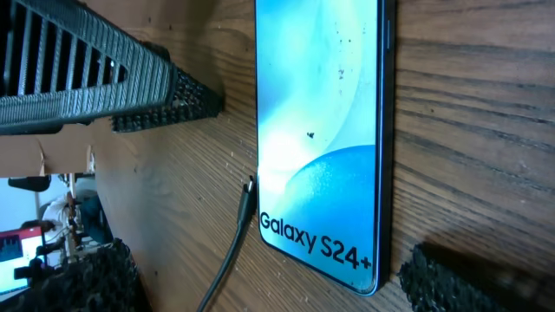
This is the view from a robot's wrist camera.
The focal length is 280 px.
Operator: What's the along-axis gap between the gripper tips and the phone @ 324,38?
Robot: 4.9cm
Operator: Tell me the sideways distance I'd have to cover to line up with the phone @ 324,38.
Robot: right by 1.9cm
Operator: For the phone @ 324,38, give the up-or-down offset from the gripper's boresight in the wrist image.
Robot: up by 6.7cm
